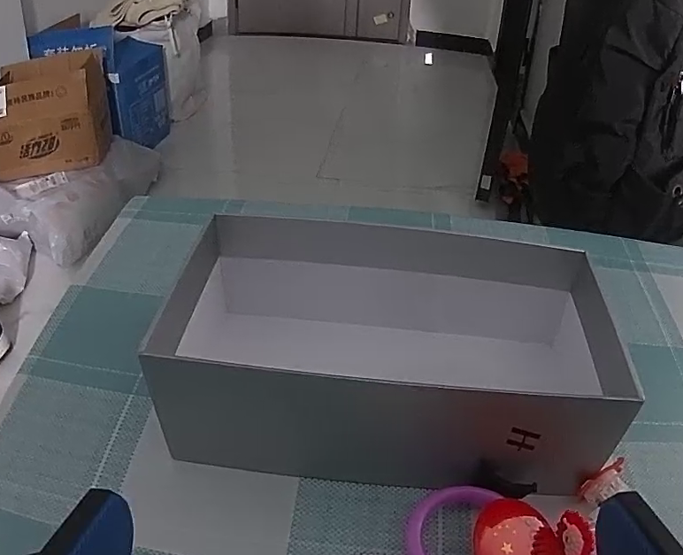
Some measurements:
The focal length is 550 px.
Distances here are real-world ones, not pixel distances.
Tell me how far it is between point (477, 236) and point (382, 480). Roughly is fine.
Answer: 12 cm
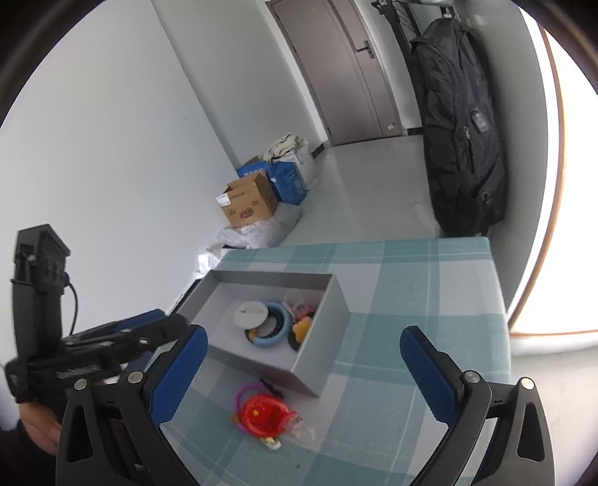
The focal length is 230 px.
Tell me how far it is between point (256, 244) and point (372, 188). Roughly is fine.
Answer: 78 cm
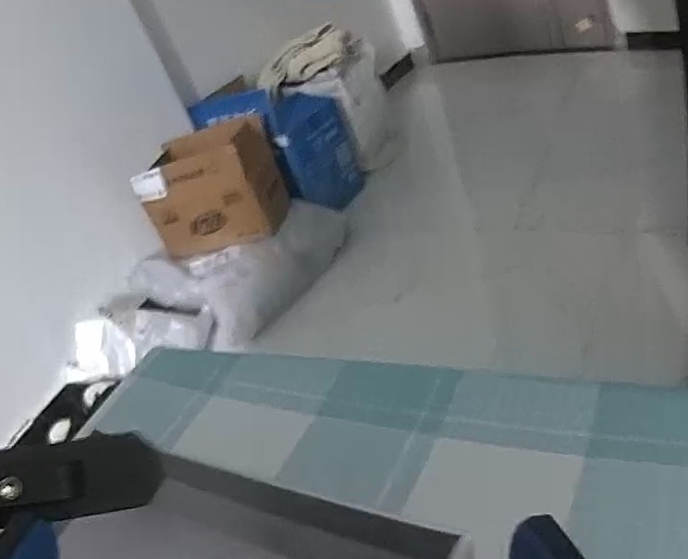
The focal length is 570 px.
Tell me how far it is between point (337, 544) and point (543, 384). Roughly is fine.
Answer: 13 cm
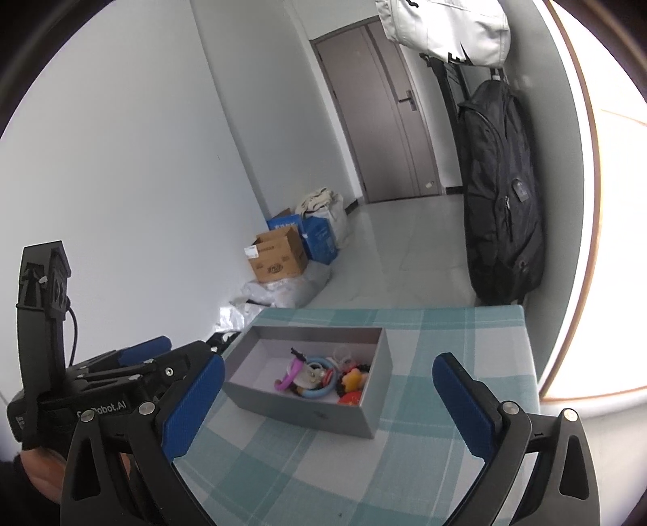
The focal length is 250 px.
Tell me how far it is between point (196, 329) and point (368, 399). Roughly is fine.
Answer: 110 cm
